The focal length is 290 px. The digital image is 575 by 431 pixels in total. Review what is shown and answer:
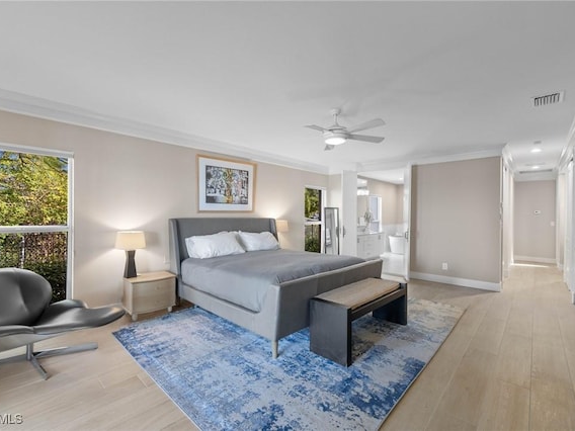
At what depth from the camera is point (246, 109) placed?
334 centimetres

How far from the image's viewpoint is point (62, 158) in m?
3.27

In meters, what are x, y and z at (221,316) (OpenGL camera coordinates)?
(-0.74, -1.12, -3.17)

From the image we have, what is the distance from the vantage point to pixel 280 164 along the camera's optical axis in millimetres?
6018

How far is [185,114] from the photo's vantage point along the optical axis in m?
3.50

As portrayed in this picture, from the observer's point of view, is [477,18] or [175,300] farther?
[175,300]

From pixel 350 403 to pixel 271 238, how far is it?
324 centimetres

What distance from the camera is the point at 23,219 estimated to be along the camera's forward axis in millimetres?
3027

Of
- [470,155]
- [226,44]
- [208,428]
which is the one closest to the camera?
[208,428]

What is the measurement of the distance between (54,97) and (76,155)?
65 centimetres

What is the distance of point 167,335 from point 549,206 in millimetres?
9723

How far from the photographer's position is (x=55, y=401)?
196cm

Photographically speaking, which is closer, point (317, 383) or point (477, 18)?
point (477, 18)

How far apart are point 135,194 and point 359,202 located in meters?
6.47

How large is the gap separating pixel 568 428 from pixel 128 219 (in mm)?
4509

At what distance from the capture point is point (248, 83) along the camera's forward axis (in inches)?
105

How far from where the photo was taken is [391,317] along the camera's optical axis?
3519 mm

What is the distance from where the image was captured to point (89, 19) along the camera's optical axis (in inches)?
70.7

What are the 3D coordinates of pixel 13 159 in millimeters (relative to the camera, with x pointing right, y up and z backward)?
(-2952, 606, -2972)

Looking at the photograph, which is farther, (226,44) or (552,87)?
(552,87)

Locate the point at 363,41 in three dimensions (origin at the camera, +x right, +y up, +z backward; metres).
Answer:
(0.54, 1.23, -2.06)

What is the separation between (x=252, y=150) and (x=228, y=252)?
2.07m

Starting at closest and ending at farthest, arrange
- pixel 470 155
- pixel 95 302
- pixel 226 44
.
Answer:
1. pixel 226 44
2. pixel 95 302
3. pixel 470 155
